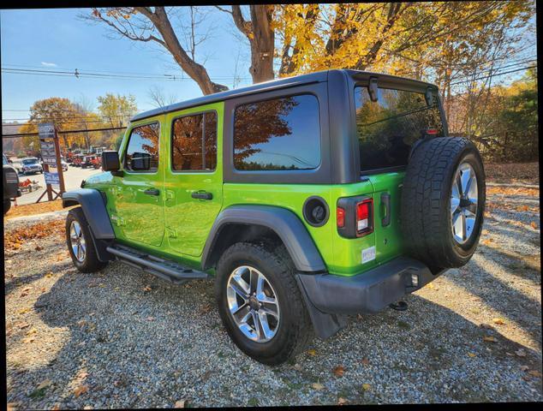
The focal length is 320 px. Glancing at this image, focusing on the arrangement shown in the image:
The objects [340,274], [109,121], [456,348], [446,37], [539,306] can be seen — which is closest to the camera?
[340,274]

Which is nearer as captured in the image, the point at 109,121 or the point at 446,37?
the point at 446,37

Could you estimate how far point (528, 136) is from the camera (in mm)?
16766

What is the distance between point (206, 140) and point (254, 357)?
1.84 m

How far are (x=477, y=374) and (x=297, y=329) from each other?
134cm

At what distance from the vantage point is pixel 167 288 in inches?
157

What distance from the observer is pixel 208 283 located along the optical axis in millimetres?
4031

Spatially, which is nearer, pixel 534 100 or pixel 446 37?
pixel 446 37

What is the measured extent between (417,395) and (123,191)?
352cm

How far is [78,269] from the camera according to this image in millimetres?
4590

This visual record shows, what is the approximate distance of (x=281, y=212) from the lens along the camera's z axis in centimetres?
225

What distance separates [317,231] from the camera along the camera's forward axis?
2150 mm

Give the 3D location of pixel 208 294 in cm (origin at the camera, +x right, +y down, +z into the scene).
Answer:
(-72, 102, 373)

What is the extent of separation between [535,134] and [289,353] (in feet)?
66.5

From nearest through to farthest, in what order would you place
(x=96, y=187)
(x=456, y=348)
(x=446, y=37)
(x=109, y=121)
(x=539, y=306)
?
(x=456, y=348) < (x=539, y=306) < (x=96, y=187) < (x=446, y=37) < (x=109, y=121)

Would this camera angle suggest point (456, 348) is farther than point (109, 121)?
No

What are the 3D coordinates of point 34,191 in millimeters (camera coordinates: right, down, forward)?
(-15664, -935, 21469)

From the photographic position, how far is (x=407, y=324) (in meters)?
2.96

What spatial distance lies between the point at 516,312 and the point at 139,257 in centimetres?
387

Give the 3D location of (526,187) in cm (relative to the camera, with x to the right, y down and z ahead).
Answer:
(827, -60, 1054)

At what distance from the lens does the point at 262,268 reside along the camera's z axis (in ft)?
7.66

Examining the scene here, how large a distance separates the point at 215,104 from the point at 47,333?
268 centimetres

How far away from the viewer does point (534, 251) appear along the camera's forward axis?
15.3ft
